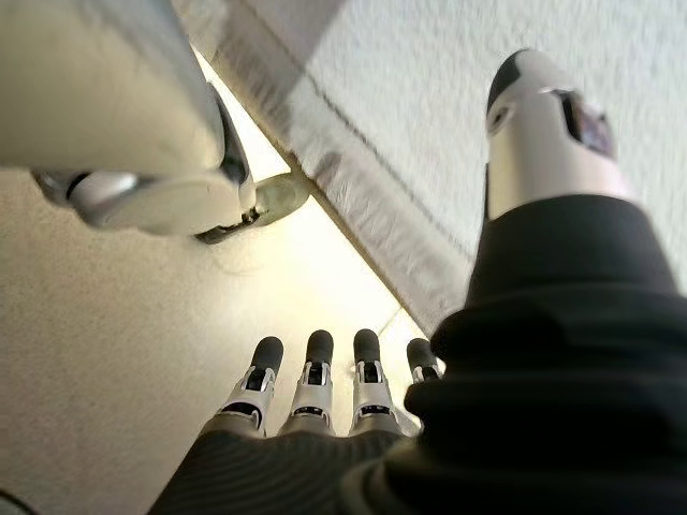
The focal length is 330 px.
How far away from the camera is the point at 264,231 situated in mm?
485

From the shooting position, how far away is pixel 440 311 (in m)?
0.345

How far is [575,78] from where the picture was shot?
202 mm

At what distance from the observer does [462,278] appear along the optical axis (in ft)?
1.025

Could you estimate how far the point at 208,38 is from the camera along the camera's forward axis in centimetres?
29.6
